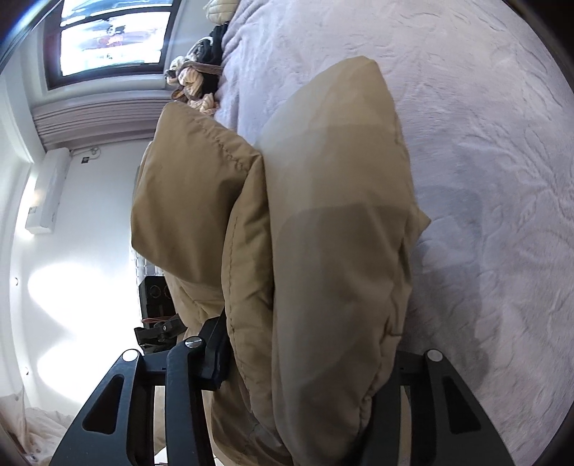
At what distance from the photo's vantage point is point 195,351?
7.7 centimetres

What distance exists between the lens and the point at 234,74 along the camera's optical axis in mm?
493

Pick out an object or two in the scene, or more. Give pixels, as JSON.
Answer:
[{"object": "window", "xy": [111, 39]}]

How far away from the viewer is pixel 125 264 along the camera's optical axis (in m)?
1.522

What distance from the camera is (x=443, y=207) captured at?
0.320ft

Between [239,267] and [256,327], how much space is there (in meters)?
0.024

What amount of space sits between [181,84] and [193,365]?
101.8 cm

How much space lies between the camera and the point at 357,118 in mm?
62

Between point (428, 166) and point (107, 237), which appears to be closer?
point (428, 166)

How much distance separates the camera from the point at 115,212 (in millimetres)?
1594

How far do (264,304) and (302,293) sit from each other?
2.1cm

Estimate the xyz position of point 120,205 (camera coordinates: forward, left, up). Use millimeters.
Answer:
(1633, 1511, 357)

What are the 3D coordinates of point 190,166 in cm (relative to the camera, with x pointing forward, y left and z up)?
(9.1, 4.2, 3.5)

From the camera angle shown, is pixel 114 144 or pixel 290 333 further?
pixel 114 144

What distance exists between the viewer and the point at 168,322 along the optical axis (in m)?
0.240

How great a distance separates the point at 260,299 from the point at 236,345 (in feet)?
0.073

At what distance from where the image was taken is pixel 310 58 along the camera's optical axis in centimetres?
19.3
